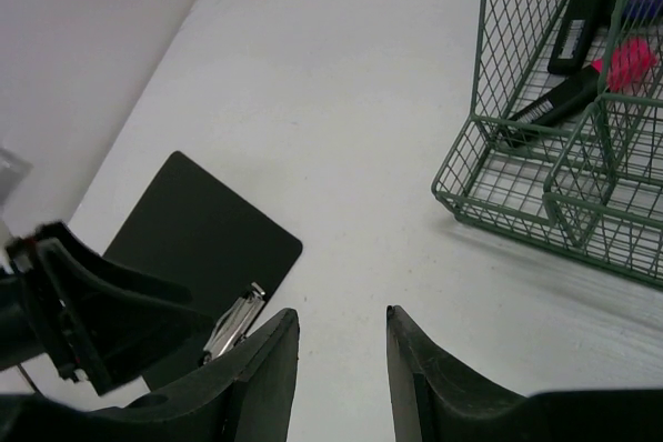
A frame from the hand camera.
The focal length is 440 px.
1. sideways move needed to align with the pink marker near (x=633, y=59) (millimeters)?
right: 185 millimeters
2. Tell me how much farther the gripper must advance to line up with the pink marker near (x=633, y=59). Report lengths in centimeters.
19.8 centimeters
